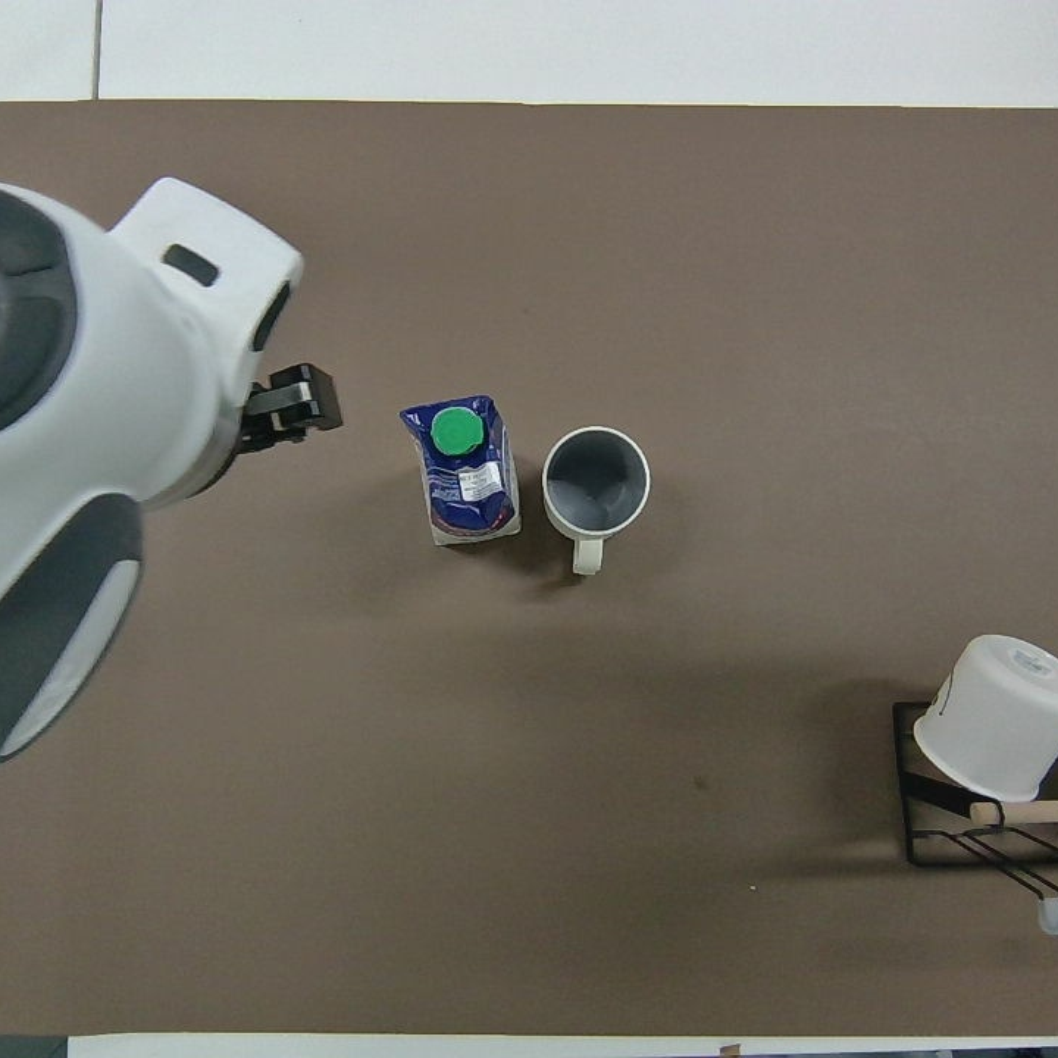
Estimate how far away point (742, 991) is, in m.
0.814
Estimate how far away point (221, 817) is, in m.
0.835
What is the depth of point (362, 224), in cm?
88.4
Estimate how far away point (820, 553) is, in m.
0.851
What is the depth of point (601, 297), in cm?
87.8
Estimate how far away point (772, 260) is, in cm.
88.2
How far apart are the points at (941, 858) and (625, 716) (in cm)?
28.0
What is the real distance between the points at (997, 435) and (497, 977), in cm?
61.8
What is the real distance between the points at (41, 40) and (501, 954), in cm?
89.8
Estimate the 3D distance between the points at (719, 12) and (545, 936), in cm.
82.4
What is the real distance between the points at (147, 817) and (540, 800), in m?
0.325
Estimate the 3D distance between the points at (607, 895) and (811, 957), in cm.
17.3
